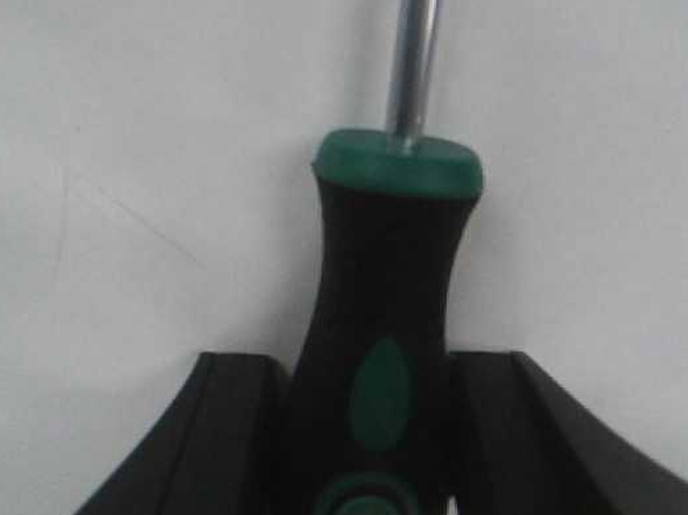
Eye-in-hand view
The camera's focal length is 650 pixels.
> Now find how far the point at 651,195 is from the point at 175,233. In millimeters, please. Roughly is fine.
95 mm
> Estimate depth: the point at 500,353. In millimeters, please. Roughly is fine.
112 mm
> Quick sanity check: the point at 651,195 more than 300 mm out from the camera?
no
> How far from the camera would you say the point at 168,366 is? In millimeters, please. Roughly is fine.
120 mm
